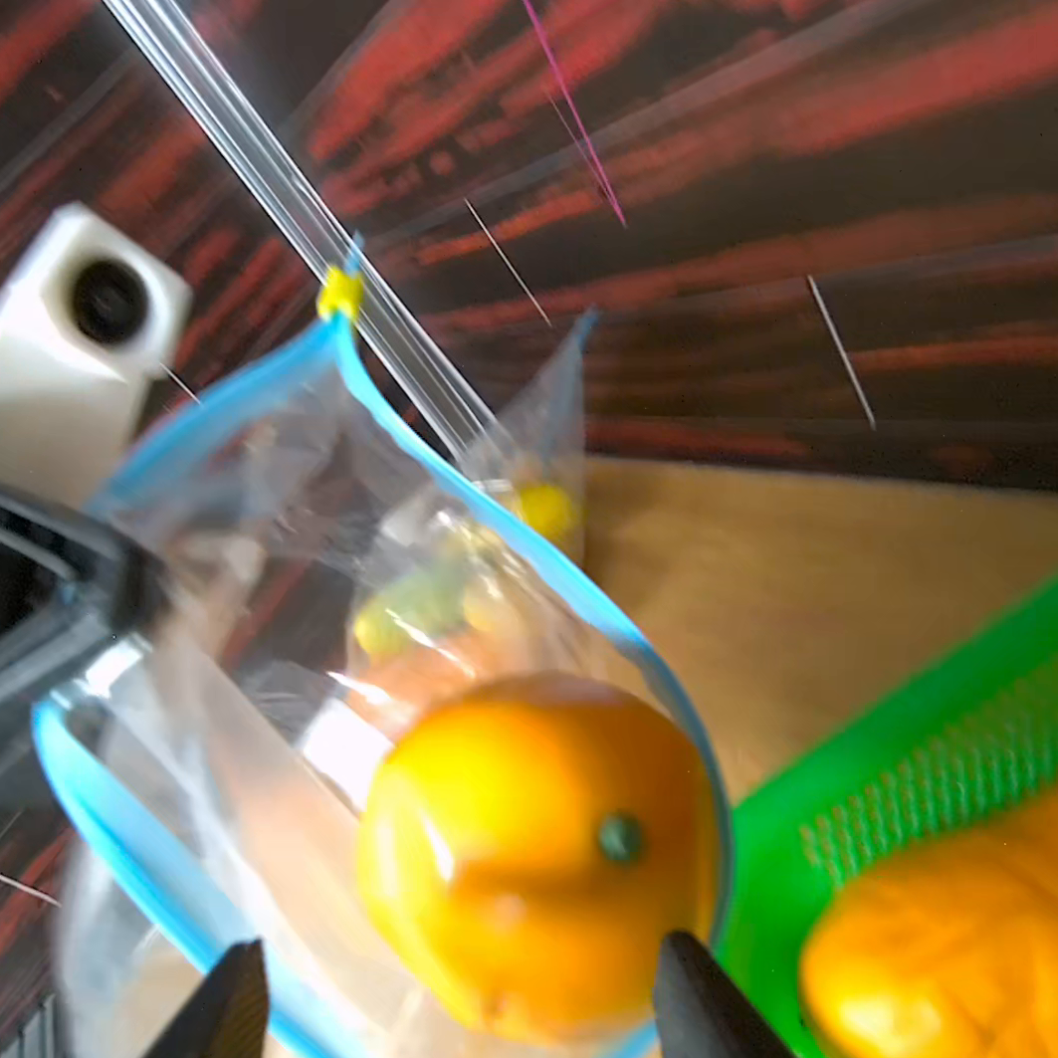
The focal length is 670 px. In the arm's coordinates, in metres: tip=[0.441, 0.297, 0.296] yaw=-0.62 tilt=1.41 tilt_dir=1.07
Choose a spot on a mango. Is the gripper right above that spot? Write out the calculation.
Mango: at (530, 848)
Spot straight below the gripper: (556, 1051)
Offset right in the image ≈ 0.010 m (measured in the arm's xy plane; from this camera angle, the point appears left of the landing spot)
Offset up in the image ≈ 0.021 m
Image right, in the arm's axes = (cos(yaw), sin(yaw)) = (cos(-0.62), sin(-0.62)) = (0.814, -0.581)
Image up, in the arm's axes = (-sin(yaw), cos(yaw)) = (0.581, 0.814)
Move = offset right · image right + offset up · image up = 0.010 · (0.814, -0.581) + 0.021 · (0.581, 0.814) = (0.020, 0.011) m
Goal = tip + move = (0.441, 0.297) + (0.020, 0.011) = (0.461, 0.308) m
Distance to move = √(0.020² + 0.011²) = 0.023 m
Lined up (within 0.02 m)? 0.023 ≥ 0.02, so no
